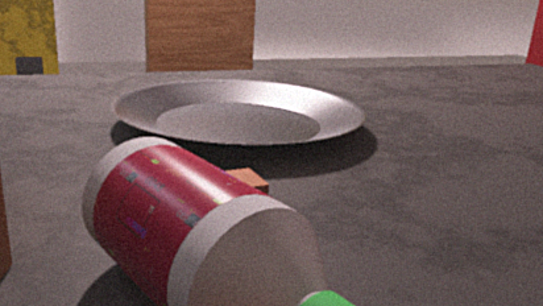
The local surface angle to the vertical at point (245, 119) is 90°.
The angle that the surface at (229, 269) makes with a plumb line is 33°.
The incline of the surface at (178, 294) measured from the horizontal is 84°.
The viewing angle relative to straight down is 71°.
